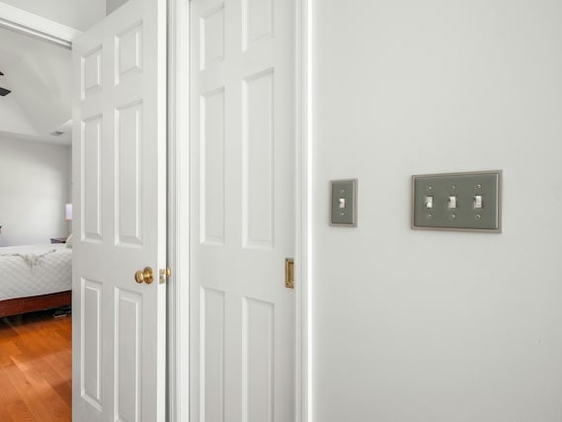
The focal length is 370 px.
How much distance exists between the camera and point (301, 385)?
107 cm

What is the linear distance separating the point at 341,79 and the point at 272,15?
39cm

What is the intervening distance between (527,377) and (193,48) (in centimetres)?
145

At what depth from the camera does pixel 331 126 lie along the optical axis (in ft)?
3.34

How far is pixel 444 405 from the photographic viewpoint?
0.83 metres

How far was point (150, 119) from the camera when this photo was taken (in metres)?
1.43

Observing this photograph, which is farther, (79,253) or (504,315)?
(79,253)

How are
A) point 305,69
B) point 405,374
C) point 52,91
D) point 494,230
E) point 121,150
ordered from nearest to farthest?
point 494,230, point 405,374, point 305,69, point 121,150, point 52,91

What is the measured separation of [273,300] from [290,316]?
0.09m

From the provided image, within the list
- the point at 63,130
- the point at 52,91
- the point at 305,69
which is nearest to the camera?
the point at 305,69

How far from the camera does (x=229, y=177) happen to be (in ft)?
4.34

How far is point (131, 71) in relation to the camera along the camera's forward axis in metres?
1.52

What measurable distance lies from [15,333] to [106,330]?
2.53 metres

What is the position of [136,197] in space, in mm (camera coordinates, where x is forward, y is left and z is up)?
(1519, 588, 56)

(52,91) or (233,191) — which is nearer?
(233,191)

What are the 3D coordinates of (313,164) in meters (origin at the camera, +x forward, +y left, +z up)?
(1.06, -0.09, 0.13)

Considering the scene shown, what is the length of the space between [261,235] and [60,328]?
330 centimetres

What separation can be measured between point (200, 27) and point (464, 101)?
1048 mm

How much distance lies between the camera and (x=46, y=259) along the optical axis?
384 cm

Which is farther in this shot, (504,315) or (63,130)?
(63,130)

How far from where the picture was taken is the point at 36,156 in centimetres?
648

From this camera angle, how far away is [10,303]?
3603mm

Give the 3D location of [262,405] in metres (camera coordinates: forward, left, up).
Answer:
(1.24, 0.06, -0.65)
